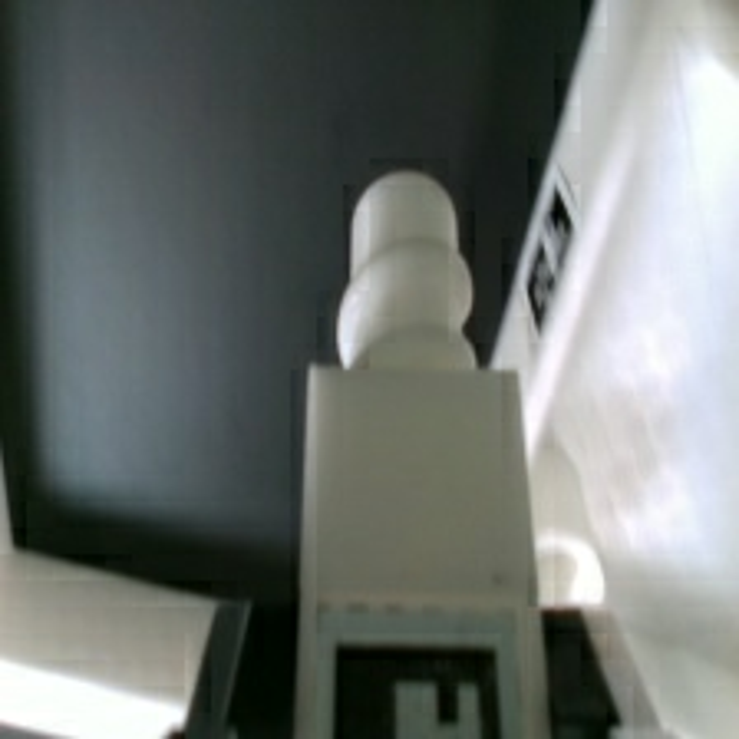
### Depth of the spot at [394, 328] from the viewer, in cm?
approximately 8.5cm

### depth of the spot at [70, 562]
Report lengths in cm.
approximately 21.0cm

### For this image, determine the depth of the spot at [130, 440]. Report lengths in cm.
approximately 19.3cm

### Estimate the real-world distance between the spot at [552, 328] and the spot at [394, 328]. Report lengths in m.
approximately 0.073m

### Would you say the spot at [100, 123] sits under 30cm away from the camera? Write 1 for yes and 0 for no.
1

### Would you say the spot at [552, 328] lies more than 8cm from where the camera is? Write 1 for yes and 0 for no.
1

